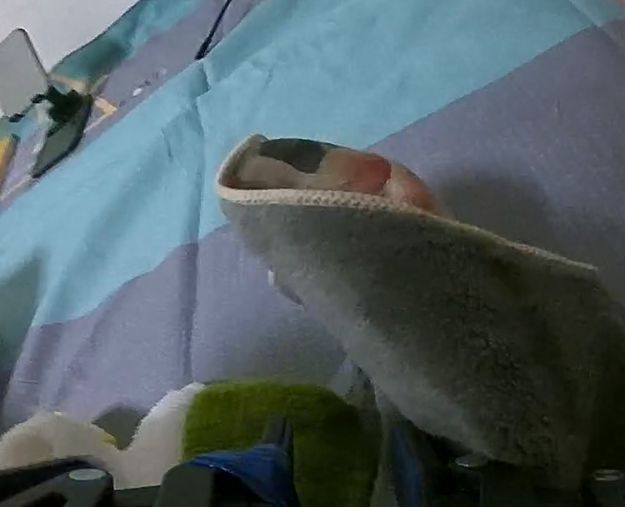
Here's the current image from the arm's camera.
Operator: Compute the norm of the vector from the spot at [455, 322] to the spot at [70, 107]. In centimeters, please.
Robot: around 63.6 cm
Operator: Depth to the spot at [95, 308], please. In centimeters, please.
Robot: around 35.8 cm
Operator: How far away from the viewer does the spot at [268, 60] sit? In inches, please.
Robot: around 16.4 in
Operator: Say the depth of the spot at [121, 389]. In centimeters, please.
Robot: around 29.9 cm
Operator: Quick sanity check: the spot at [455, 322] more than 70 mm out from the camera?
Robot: yes
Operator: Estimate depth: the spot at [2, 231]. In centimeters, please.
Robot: around 55.2 cm
